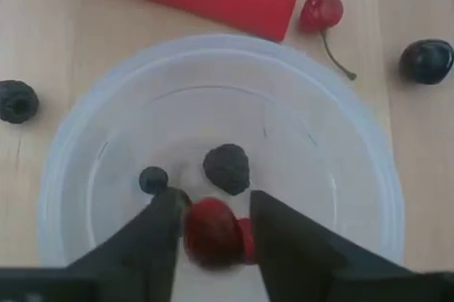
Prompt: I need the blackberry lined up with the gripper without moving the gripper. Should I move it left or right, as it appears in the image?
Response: Right

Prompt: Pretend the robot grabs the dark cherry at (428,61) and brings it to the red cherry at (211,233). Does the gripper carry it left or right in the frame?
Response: Left

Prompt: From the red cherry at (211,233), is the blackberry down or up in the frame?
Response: Up

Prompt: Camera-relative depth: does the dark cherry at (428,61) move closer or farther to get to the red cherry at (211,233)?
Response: Closer

